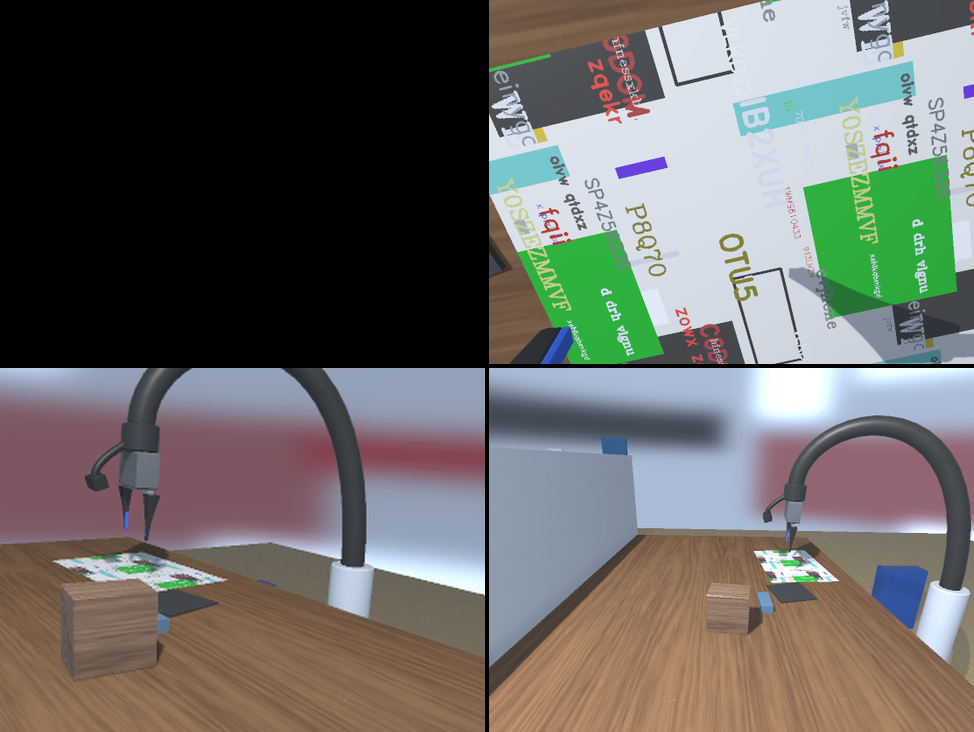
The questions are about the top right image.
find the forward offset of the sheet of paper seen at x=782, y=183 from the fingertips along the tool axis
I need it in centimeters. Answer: 7.8 cm.
